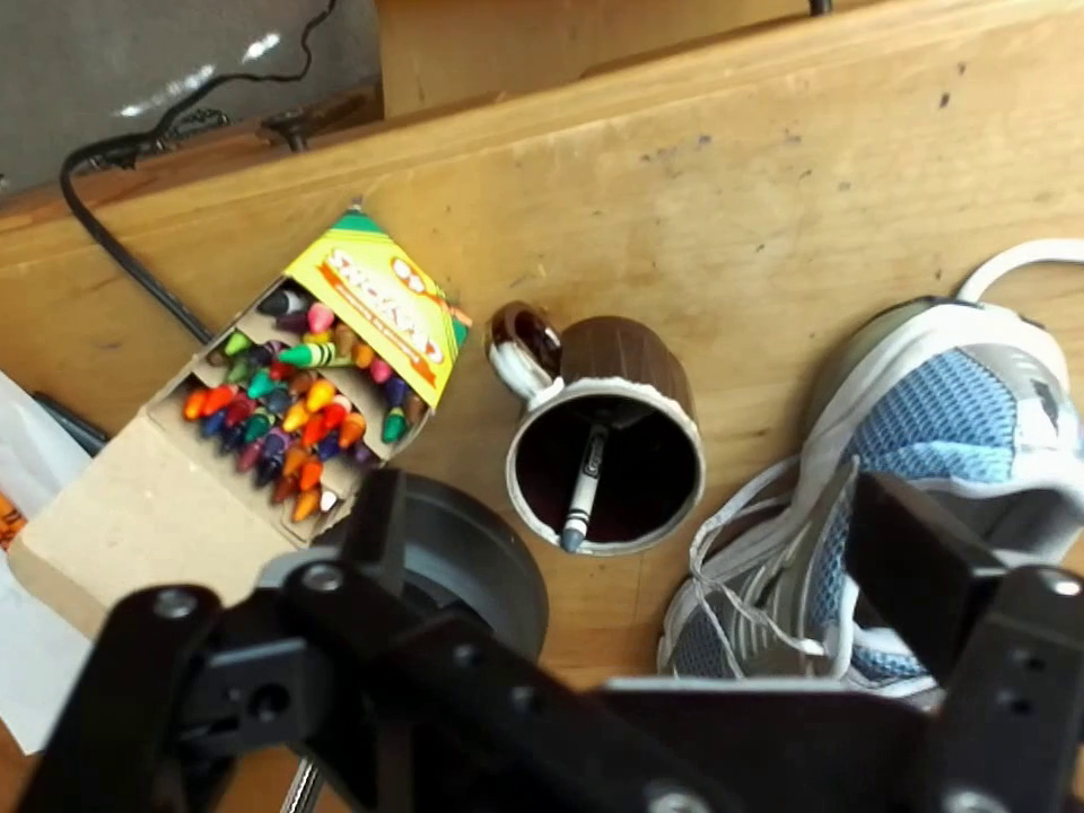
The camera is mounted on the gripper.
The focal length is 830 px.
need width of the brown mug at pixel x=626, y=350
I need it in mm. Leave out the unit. 72
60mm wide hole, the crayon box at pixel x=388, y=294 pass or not No
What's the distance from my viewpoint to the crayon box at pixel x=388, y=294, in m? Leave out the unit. 0.332
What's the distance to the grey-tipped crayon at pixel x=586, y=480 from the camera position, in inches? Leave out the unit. 12.6
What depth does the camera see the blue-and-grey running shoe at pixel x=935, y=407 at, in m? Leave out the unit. 0.292
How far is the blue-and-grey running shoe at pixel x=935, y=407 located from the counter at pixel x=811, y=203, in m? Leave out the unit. 0.095
